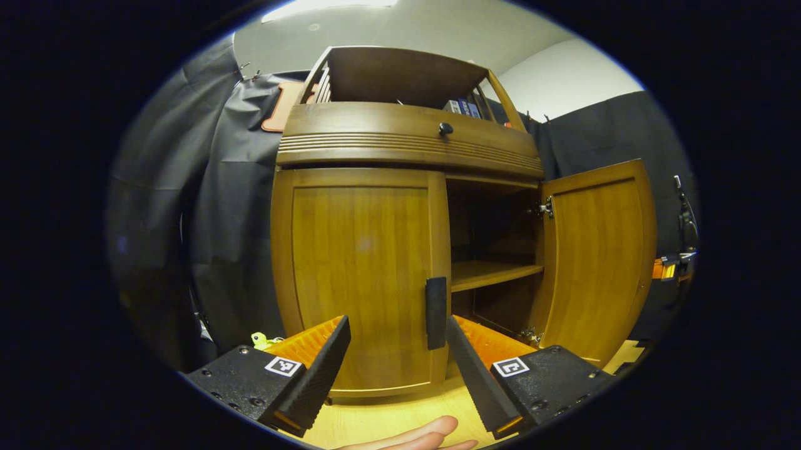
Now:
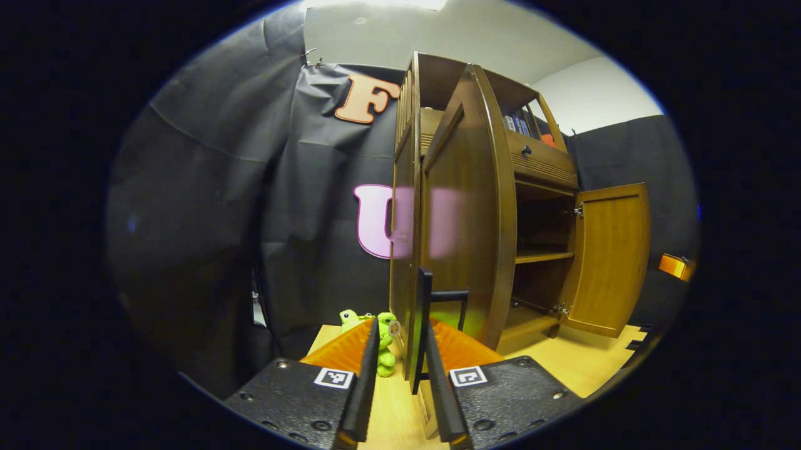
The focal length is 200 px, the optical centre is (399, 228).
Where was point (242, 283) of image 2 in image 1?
[175, 302]
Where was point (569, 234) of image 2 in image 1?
[537, 241]
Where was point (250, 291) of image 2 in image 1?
[191, 308]
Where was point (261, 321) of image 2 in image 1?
[207, 335]
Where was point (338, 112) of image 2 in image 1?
[264, 124]
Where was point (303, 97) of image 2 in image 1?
[230, 114]
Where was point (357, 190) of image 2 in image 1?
hidden
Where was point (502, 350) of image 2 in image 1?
[451, 384]
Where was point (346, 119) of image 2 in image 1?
[273, 130]
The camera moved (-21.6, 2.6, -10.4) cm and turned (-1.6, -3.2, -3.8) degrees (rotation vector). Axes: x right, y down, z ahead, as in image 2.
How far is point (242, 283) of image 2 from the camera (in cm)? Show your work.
Same point in image 1: (175, 302)
Lens distortion: too large to triangulate
Estimated depth ≈ 39.2 cm
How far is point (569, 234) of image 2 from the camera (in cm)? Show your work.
Same point in image 1: (537, 241)
Lens distortion: too large to triangulate
Estimated depth ≈ 50.0 cm
